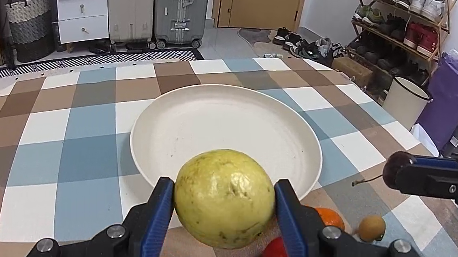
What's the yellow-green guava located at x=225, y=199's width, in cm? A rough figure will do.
5 centimetres wide.
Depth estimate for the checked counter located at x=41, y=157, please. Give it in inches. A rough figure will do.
Close to 9 inches.
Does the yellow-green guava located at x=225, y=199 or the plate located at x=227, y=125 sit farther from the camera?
The plate is farther.
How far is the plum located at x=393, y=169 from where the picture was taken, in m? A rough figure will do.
Depth: 0.13 metres.
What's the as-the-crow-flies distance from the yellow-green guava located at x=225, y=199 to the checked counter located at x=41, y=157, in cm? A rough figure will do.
~24 centimetres
